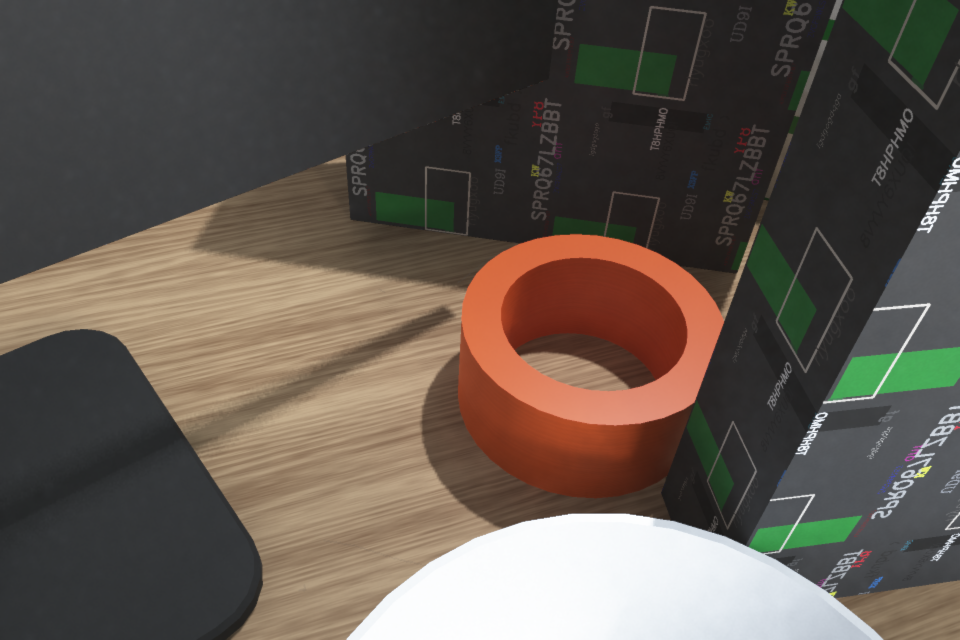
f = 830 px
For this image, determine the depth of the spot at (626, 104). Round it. roughly 38 cm
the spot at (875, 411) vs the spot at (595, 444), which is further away the spot at (595, 444)
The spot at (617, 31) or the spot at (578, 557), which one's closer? the spot at (578, 557)
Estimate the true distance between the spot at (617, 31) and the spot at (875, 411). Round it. roughly 20 cm
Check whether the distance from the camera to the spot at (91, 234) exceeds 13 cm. yes
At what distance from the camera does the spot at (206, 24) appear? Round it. roughly 24 cm
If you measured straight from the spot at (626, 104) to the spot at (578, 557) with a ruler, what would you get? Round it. roughly 21 cm
